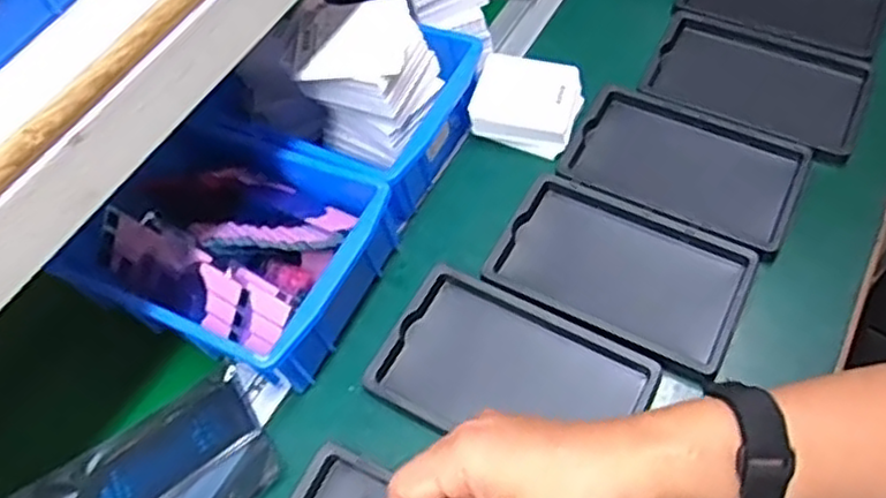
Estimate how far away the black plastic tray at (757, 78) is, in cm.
58.4
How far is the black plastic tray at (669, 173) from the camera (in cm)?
53.9
